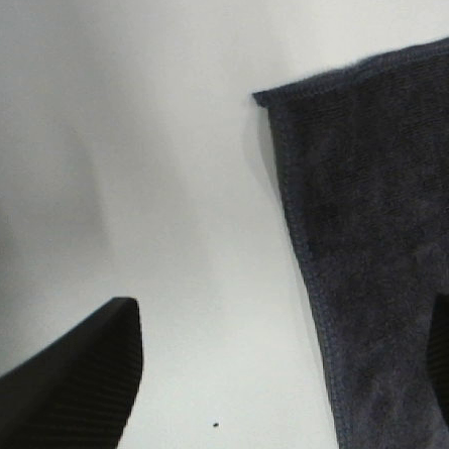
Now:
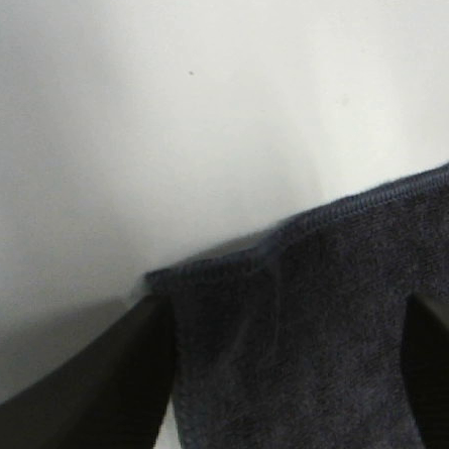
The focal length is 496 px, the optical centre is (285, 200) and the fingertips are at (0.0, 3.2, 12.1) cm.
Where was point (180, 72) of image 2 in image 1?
out of view
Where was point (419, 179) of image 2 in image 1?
out of view
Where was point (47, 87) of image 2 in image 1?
out of view
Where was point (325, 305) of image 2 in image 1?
[393, 130]
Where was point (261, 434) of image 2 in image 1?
[342, 216]
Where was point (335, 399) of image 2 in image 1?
[398, 203]
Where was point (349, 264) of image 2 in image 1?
[414, 101]
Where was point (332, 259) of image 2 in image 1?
[400, 95]
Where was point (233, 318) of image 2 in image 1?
[321, 127]
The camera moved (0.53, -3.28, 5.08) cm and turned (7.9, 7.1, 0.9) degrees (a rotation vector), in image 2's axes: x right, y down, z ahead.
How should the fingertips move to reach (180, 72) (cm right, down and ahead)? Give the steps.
Same point in image 1: out of view, so can't triangulate
Depth by eye ≈ 12.4 cm
Right of the camera = (x - centre x) · depth / focal length = (180 - 285) · 12.4 / 496 = -2.6 cm
Down from the camera = (y - centre y) · depth / focal length = (72 - 200) · 12.4 / 496 = -3.2 cm
Offset = (right, down, depth) - fingertips = (-2.6, -3.2, 12.4) - (0.0, 3.2, 12.1) = (-2.6, -6.4, 0.3) cm
Is that point where the fingertips would close? no
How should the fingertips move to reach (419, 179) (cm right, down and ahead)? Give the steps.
Same point in image 1: out of view, so can't triangulate
Depth by eye ≈ 17.8 cm
Right of the camera = (x - centre x) · depth / focal length = (419 - 285) · 17.8 / 496 = 4.8 cm
Down from the camera = (y - centre y) · depth / focal length = (179 - 200) · 17.8 / 496 = -0.8 cm
Offset = (right, down, depth) - fingertips = (4.8, -0.8, 17.8) - (0.0, 3.2, 12.1) = (4.8, -4.0, 5.7) cm
Is that point where the fingertips would close? no
